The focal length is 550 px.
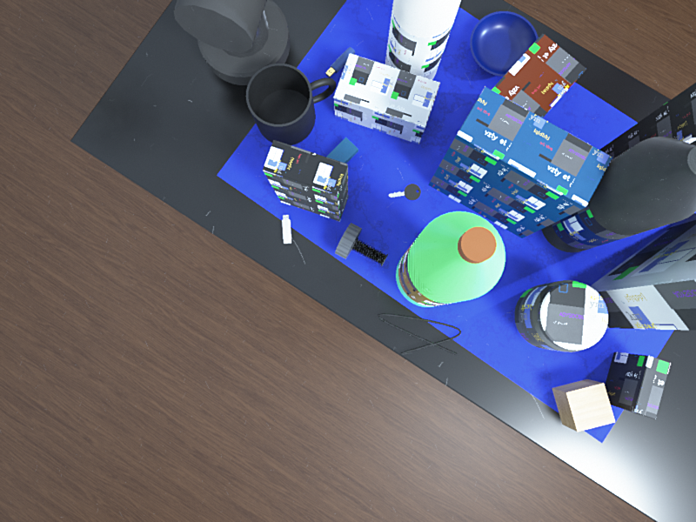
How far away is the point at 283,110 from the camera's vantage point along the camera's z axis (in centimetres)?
79.5

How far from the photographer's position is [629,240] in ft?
2.55

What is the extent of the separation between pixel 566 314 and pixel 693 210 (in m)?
0.18

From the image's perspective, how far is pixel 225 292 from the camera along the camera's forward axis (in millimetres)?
1716

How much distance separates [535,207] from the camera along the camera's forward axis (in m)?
0.64

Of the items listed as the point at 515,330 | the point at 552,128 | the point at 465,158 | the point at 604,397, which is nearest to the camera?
the point at 552,128

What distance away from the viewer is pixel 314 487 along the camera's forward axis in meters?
1.65

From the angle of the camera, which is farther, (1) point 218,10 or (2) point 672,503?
(2) point 672,503

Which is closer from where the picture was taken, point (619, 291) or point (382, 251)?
point (619, 291)

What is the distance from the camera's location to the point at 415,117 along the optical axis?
0.72 m

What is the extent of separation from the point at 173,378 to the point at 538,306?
1303mm

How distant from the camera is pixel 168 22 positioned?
815 millimetres

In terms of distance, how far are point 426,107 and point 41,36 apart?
164.6 centimetres

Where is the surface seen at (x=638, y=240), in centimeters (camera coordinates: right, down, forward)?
(40.9, -2.9, 77.6)

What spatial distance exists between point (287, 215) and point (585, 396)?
0.46 meters

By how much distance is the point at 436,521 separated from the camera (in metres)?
1.64

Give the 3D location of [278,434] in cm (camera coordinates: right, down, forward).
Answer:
(-21.0, 52.6, 166.7)
